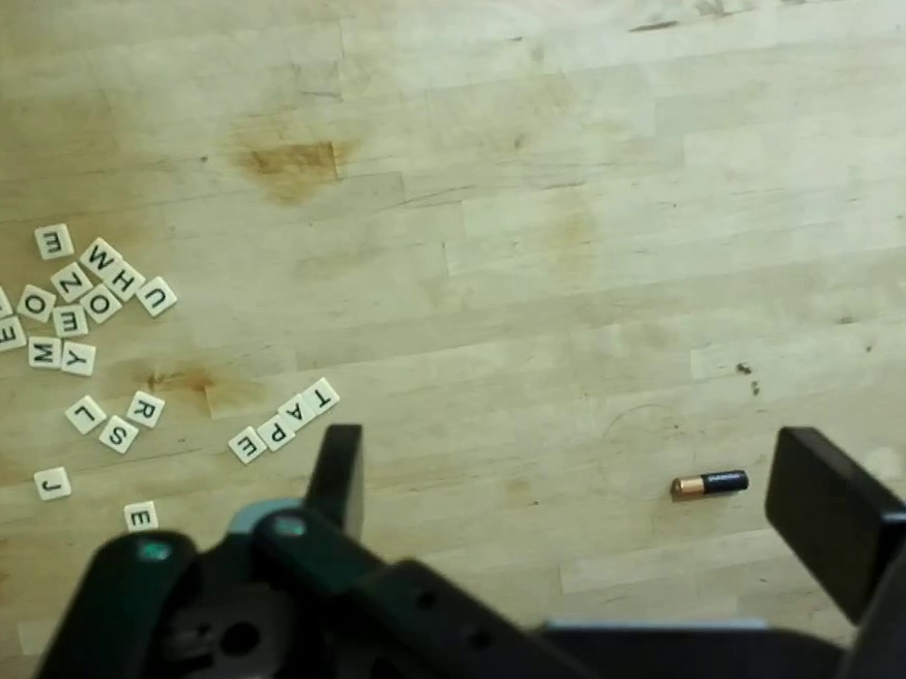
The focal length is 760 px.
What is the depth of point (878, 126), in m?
0.50
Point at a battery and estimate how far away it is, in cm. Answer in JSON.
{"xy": [709, 484], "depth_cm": 52.3}
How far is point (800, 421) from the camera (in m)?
0.53
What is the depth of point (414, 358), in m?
0.50
